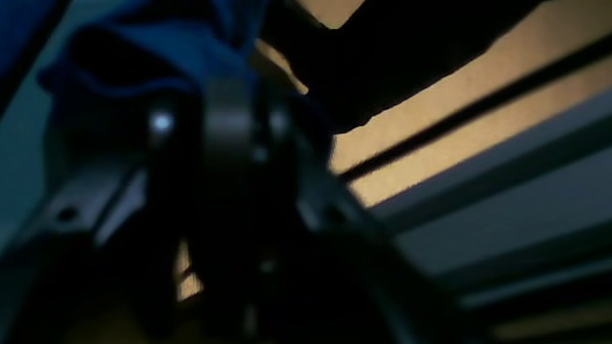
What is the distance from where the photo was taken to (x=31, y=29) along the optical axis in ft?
0.881

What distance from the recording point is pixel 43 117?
26.5 cm

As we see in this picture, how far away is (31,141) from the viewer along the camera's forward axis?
0.851 ft

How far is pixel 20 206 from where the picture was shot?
0.247 m
